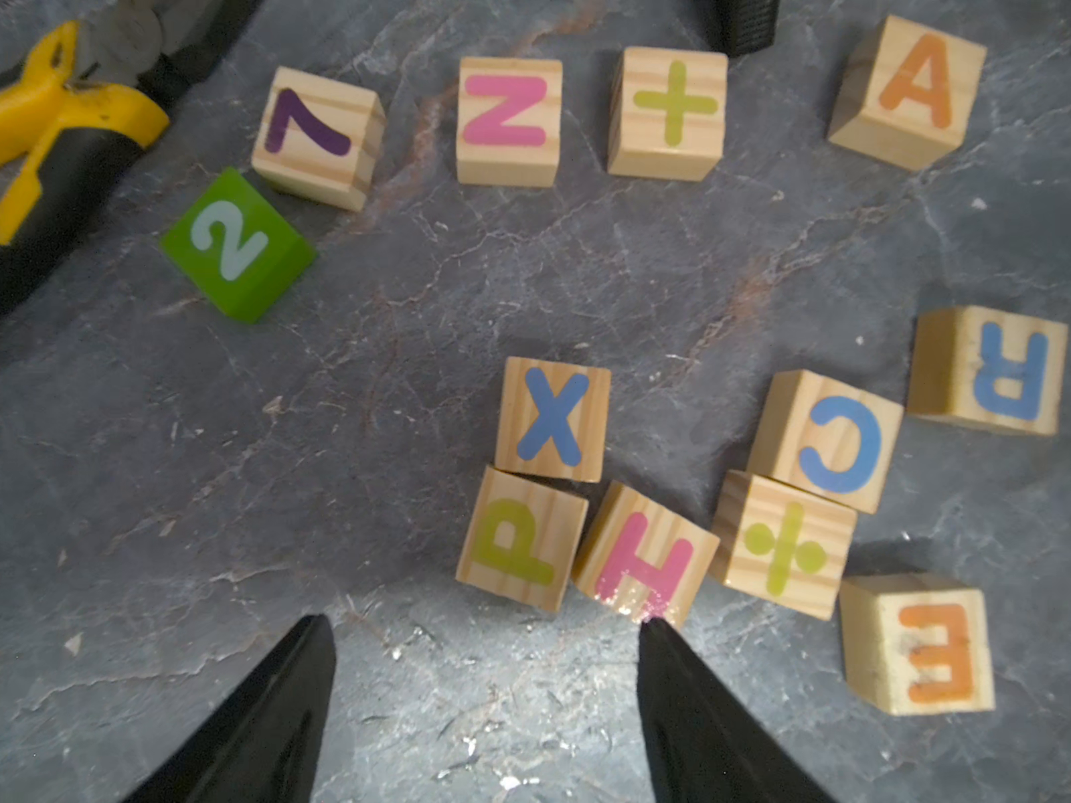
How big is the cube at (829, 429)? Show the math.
True size: about 3.0 cm
Edges: (808, 491), (845, 383)
Apparent size = sqrt((845 - 808)^2 + (491 - 383)^2) = 114 px
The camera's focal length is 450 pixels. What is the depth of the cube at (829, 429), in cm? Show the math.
Distance from the camera = focal length * true size / apparent size = 450 * 3.0 / 114 = 11.8 cm
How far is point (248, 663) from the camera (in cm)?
13.3
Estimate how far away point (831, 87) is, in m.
0.143
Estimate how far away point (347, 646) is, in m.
0.133
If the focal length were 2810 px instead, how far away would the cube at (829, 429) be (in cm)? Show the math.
Distance from the camera = focal length * true size / apparent size = 2810 * 3.0 / 114 = 73.9 cm
